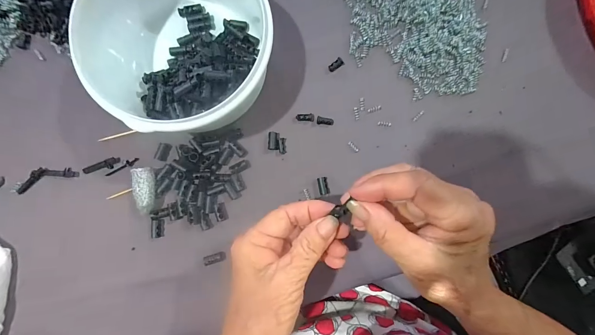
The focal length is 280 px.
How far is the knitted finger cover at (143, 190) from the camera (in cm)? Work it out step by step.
Opposite edges: (142, 167), (146, 214)
Physical span: about 4.6 cm
Span in pixels = sqrt((146 - 142)^2 + (214 - 167)^2) = 47 px
Depth = focal length * physical span / span in pixels = 280 * 4.6 / 47 = 27.4 cm
